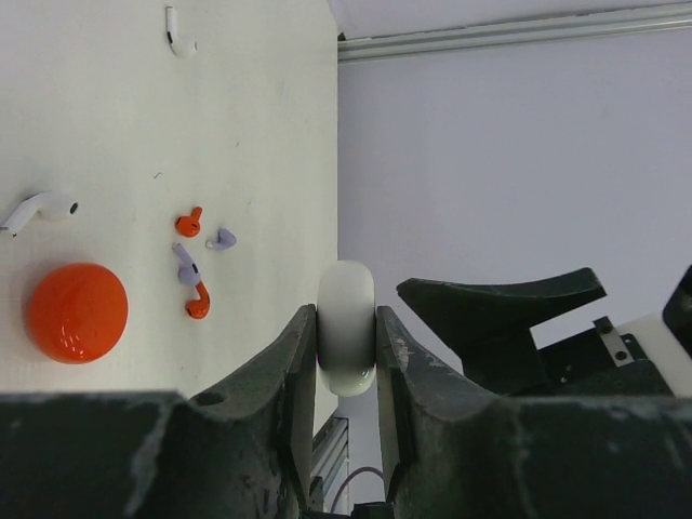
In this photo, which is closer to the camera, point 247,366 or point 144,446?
point 144,446

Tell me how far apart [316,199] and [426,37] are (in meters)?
0.414

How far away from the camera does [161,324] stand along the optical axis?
11.05 inches

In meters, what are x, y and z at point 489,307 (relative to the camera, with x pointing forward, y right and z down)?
(0.253, 0.082, 0.029)

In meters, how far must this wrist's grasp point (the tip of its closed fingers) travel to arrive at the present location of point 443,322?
0.130

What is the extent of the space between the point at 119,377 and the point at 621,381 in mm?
274

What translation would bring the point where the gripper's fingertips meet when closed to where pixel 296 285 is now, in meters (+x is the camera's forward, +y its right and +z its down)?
(0.400, -0.070, 0.016)

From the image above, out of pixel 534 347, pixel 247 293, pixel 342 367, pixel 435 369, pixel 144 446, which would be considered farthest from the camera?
pixel 247 293

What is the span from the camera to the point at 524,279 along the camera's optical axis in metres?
0.759

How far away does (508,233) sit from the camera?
2.518 ft

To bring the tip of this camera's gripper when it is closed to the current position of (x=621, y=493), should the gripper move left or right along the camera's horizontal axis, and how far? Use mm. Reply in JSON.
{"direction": "right", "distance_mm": 22}

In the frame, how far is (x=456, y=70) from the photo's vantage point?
794mm

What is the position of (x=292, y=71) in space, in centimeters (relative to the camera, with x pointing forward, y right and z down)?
(53.7, -7.7, -23.9)

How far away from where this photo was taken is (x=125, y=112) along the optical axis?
249mm

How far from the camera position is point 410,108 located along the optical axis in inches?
31.92

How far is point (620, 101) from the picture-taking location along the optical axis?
73.3cm

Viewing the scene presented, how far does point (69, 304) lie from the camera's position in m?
0.188

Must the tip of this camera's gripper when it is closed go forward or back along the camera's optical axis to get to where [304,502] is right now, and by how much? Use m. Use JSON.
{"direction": "back", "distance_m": 0.045}

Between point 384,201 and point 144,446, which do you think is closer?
point 144,446

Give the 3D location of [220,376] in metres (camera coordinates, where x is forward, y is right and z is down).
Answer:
(0.355, -0.112, 0.100)

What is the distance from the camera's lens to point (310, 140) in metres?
0.616

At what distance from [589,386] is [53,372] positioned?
270 mm

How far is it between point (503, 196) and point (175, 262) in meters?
0.632

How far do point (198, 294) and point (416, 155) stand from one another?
1.918 ft

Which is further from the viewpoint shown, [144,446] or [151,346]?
[151,346]

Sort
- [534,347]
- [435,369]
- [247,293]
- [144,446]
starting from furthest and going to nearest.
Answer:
1. [247,293]
2. [534,347]
3. [435,369]
4. [144,446]

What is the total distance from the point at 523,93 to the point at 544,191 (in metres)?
0.186
